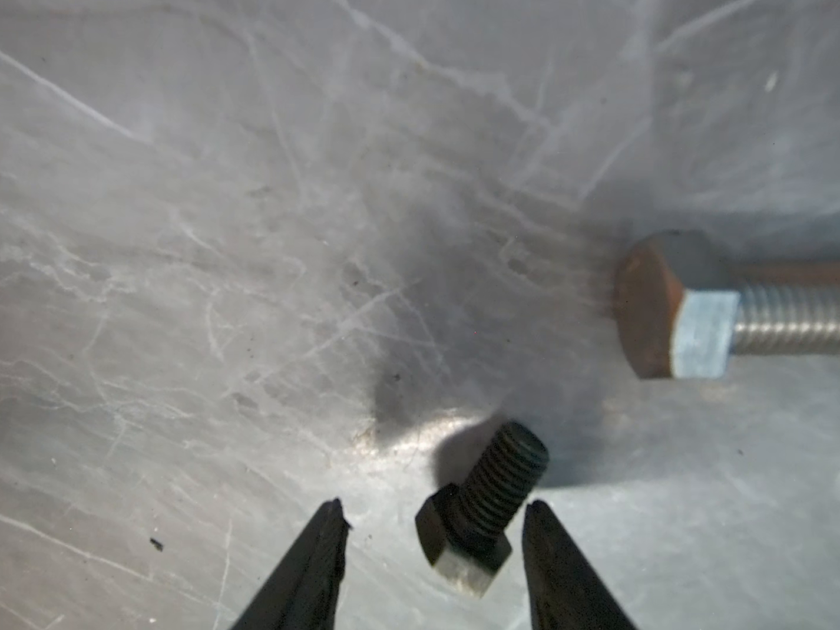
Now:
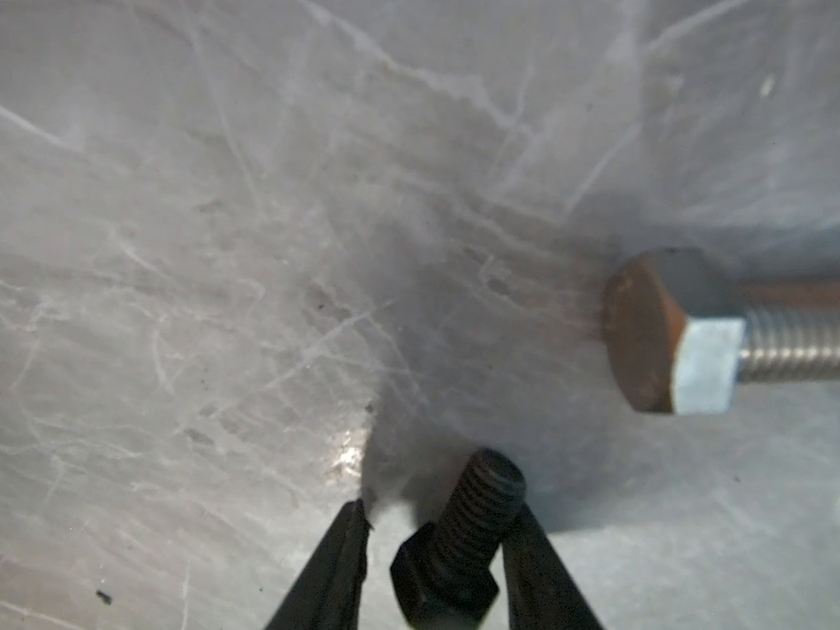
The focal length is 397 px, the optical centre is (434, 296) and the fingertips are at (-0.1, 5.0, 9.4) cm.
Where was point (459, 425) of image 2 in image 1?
[479, 394]
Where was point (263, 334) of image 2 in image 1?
[303, 307]
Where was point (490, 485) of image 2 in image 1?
[518, 453]
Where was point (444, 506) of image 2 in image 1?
[470, 469]
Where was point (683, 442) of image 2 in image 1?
[688, 415]
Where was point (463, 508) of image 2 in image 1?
[490, 471]
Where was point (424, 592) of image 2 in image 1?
[448, 542]
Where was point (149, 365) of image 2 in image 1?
[203, 334]
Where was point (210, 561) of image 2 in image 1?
[250, 515]
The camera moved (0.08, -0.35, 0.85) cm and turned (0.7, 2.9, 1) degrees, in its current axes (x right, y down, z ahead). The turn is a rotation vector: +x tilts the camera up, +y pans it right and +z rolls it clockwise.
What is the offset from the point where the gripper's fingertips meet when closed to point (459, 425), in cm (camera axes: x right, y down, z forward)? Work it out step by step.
In image 1: (479, 394)
Lens distortion: small
Without the rotation = (479, 394) rotated by (-0.7, -2.9, -1) degrees = (461, 398)
Shift in y = 398 - 425 = -27 px
Pixels from centre = 398 - 296 = 102 px
Depth = (focal length * move down - pixels from centre * move ahead) / shift = (397 * (-0.35) - 102 * 0.85) / (-27) = (-138.95 - 86.7) / (-27) = -225.65 / (-27) = 8.4 cm
Right of the camera = (x - centre x) * depth / focal length = (459 - 434) * 8.4 / 397 = 0.5 cm
Down from the camera = (y - centre y) * depth / focal length = (425 - 296) * 8.4 / 397 = 2.7 cm
From the fingertips = (right, down, depth) - fingertips = (0.5, 2.7, 8.4) - (-0.1, 5.0, 9.4) = (0.6, -2.3, -1.0) cm
Between the fingers? no
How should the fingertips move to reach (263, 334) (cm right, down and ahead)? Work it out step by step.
In image 1: (303, 307)
Lens distortion: small, but non-square pixels can throw off triangulation
Depth ~ 9.0 cm
Right of the camera = (x - centre x) * depth / focal length = (263 - 434) * 9.0 / 397 = -3.9 cm
Down from the camera = (y - centre y) * depth / focal length = (334 - 296) * 9.0 / 397 = 0.9 cm
From the fingertips = (right, down, depth) - fingertips = (-3.9, 0.9, 9.0) - (-0.1, 5.0, 9.4) = (-3.8, -4.1, -0.4) cm
Between the fingers? no
